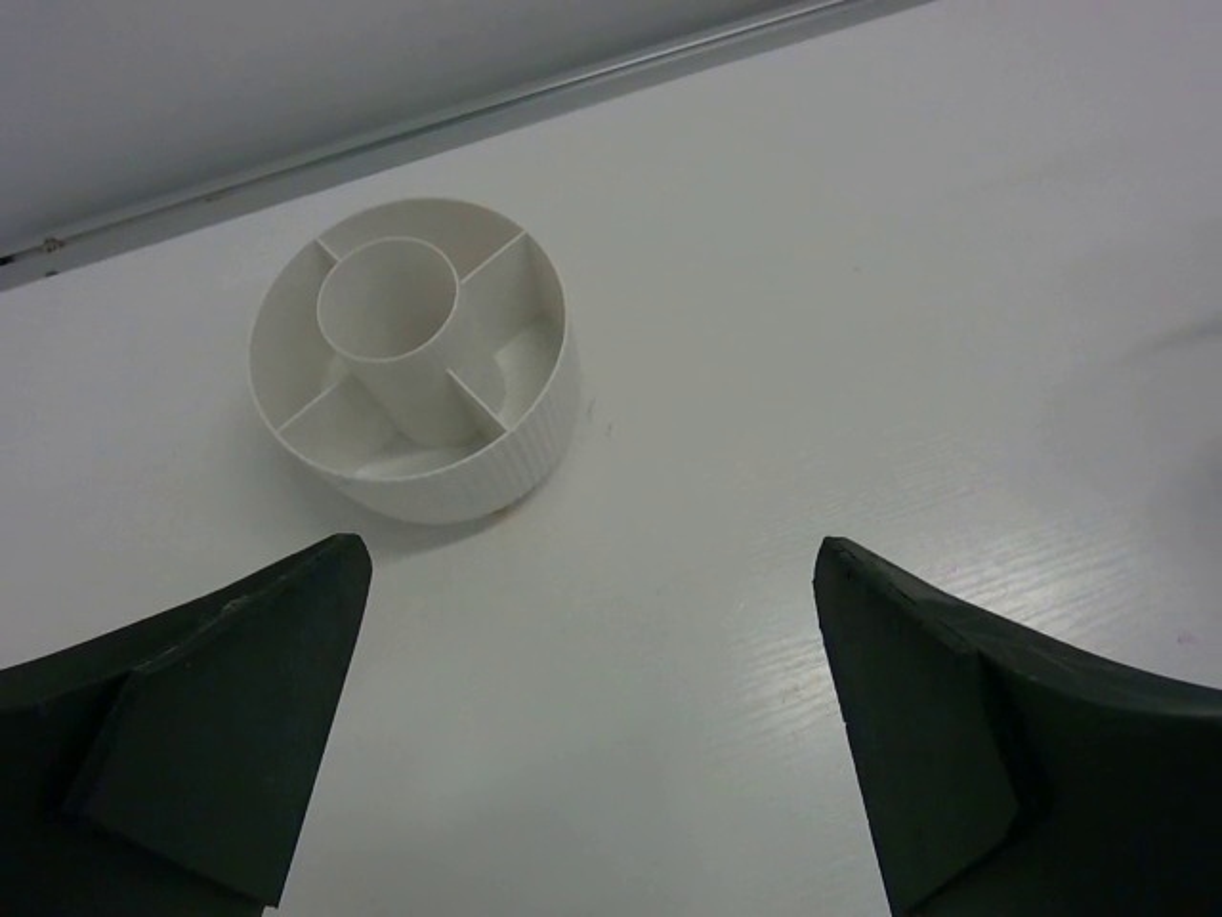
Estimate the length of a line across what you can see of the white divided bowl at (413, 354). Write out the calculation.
Actual span ~ 15.7 cm
Opposite edges: (375, 209), (449, 521)
Span in pixels = sqrt((449 - 375)**2 + (521 - 209)**2) = 321 px
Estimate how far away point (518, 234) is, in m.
0.356
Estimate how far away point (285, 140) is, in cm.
51.9
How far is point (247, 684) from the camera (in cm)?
10.4
